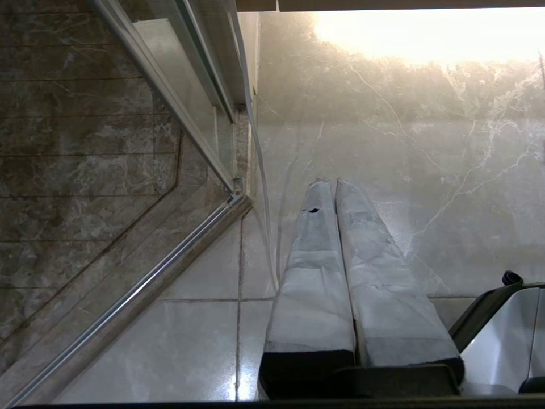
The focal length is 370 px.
Question: From where this photo was taken, how far away is the spot at pixel 234,209? Reply in plain English.
Answer: The estimated depth of the spot at pixel 234,209 from the camera is 62.9 cm.

Question: Give me the range from the camera to the spot at pixel 61,68. Reply in plain English.
Answer: The spot at pixel 61,68 appears at a camera distance of 76.0 cm.

Question: Work out how far the spot at pixel 369,92 is from the camera's viewpoint. Reply in plain English.
Answer: The spot at pixel 369,92 lies at roughly 70.3 cm from the camera.

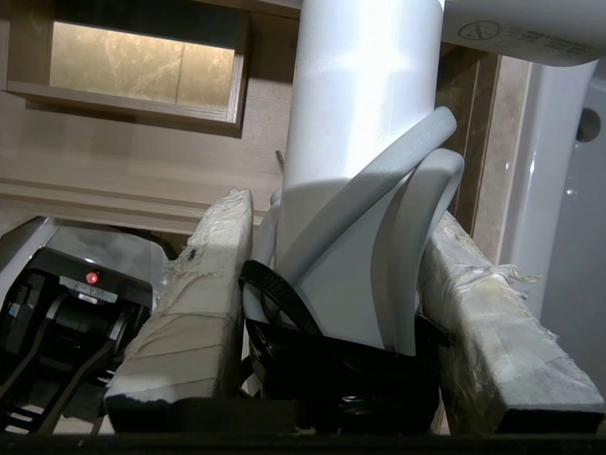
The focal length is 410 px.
Question: From where this photo was taken, how far away is the spot at pixel 7,62? Reply in plain English.
Answer: The estimated depth of the spot at pixel 7,62 from the camera is 68.5 cm.

Question: Give me the range from the camera to the spot at pixel 14,91. Reply in plain English.
Answer: The spot at pixel 14,91 appears at a camera distance of 69.2 cm.

Question: Work out how far the spot at pixel 168,90 is from the camera's viewpoint. Reply in plain English.
Answer: The spot at pixel 168,90 lies at roughly 84.6 cm from the camera.

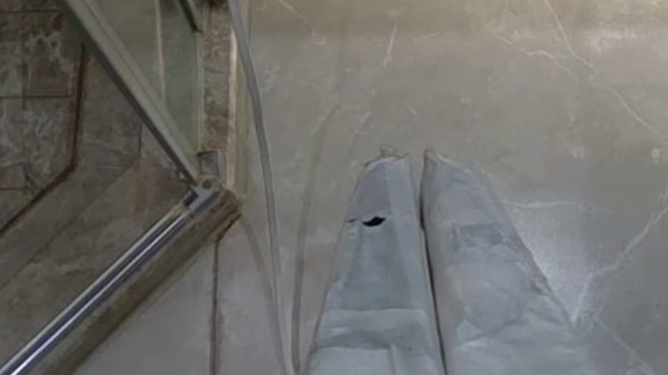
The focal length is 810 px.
Question: From where this photo was taken, how far away is the spot at pixel 367,30? Reply in plain English.
Answer: The estimated depth of the spot at pixel 367,30 from the camera is 70.7 cm.

Question: Give me the range from the camera to the spot at pixel 339,172. Reply in plain English.
Answer: The spot at pixel 339,172 appears at a camera distance of 66.8 cm.

Question: Work out how far the spot at pixel 308,192 is from the camera's viewpoint. Reply in plain English.
Answer: The spot at pixel 308,192 lies at roughly 66.4 cm from the camera.

